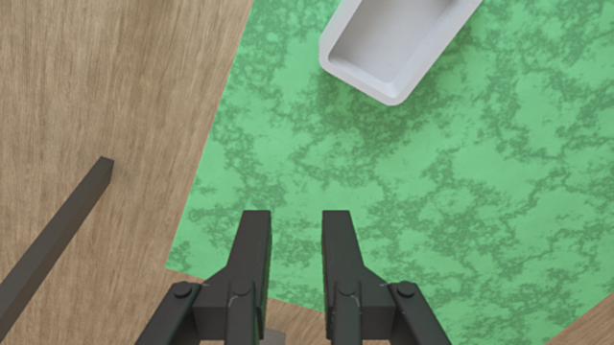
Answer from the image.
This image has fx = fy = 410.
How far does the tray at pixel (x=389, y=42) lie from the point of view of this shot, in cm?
39.0cm
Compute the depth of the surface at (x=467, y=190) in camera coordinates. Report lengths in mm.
492mm
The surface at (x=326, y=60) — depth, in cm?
36.6cm
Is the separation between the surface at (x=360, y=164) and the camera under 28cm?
No
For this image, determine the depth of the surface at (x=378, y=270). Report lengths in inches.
22.6in
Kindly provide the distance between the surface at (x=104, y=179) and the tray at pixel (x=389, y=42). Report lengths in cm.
132.3cm
